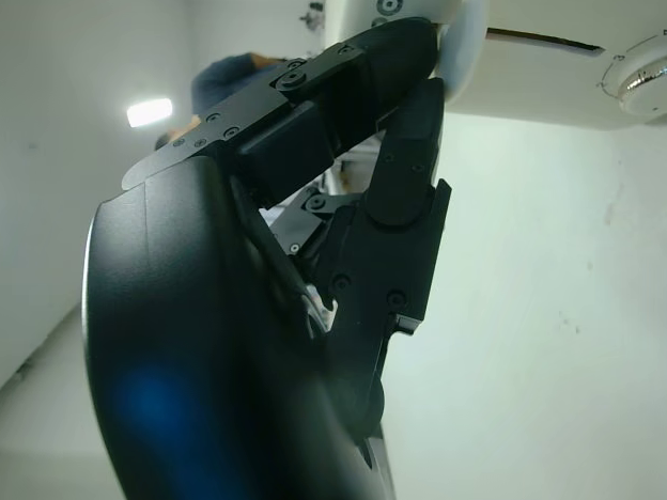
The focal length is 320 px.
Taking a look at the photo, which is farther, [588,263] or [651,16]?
[588,263]

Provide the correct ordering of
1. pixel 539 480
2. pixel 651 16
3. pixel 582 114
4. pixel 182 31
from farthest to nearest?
pixel 182 31 → pixel 539 480 → pixel 582 114 → pixel 651 16

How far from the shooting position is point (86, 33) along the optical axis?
7.709ft

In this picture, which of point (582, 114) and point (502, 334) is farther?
point (502, 334)

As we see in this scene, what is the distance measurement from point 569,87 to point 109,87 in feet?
11.253

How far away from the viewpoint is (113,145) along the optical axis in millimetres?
2722

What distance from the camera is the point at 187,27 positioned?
3.203 meters

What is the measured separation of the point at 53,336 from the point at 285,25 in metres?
3.573

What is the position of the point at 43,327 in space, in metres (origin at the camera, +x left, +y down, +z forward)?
(2.339, 0.625, 2.501)

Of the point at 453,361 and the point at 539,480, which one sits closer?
the point at 539,480

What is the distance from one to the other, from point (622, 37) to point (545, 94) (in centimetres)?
3.2

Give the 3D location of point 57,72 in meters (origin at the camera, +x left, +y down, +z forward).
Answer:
(2.024, -1.303, 2.216)

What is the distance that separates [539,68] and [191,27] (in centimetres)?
416.8

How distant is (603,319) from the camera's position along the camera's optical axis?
0.633 feet

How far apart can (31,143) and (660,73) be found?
311.9cm

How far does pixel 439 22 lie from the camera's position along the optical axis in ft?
0.333

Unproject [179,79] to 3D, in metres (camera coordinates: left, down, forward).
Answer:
(1.589, -1.753, 3.192)

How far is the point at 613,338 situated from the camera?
18.7 centimetres

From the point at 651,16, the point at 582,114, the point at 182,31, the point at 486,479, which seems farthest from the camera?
the point at 182,31

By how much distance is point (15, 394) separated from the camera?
2.175 m

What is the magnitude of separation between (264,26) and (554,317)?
3894mm

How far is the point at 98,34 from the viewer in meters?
2.444

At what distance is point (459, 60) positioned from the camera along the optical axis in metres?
0.098
